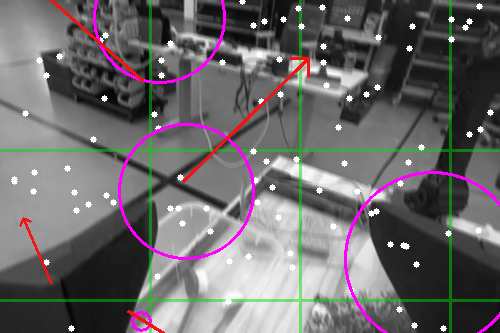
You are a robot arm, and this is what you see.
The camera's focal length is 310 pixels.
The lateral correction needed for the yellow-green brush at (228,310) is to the left.
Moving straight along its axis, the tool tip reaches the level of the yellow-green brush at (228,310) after 282 mm.
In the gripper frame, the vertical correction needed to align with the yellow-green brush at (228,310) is 328 mm down.
